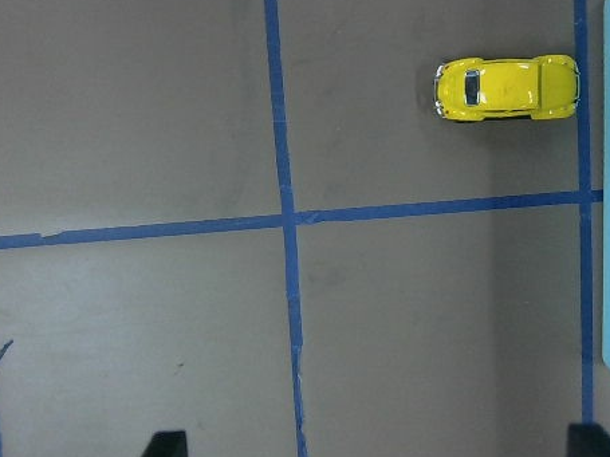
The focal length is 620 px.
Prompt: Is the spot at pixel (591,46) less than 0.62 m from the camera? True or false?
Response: true

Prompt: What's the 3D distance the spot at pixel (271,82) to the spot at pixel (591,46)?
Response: 0.253 m

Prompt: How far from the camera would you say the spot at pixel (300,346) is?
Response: 0.506 m

